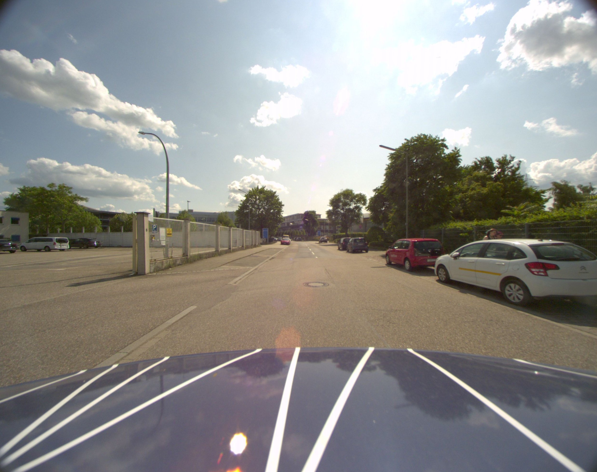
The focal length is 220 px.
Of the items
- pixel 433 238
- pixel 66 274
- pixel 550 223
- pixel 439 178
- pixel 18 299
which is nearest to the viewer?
pixel 18 299

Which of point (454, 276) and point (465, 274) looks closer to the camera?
point (465, 274)

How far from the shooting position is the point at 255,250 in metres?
24.3

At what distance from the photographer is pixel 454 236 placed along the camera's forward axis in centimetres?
1283

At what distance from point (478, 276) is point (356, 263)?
322 inches

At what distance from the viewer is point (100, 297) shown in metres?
6.11

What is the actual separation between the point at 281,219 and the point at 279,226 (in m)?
2.30

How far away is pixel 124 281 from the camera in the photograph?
8181 mm

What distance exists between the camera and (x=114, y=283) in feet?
25.8

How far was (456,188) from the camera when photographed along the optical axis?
71.1 ft

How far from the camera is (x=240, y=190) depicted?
3159 cm

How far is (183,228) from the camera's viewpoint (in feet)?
38.9

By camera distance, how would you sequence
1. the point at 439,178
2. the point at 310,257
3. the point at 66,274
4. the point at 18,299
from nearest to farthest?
the point at 18,299
the point at 66,274
the point at 310,257
the point at 439,178

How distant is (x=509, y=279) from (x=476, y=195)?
59.9ft

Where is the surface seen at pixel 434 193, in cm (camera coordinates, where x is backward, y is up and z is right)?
(-1893, 364, 1177)

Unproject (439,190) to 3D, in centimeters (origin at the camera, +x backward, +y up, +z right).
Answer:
(-1944, 399, 1254)

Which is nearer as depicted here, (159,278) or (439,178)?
(159,278)

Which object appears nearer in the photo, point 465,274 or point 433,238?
point 465,274

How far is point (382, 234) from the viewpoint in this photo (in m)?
29.8

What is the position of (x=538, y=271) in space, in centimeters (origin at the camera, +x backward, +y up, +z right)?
(-460, -74, 506)

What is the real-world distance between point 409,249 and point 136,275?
1180cm

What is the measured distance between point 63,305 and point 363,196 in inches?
1873

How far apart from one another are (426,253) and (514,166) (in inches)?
857
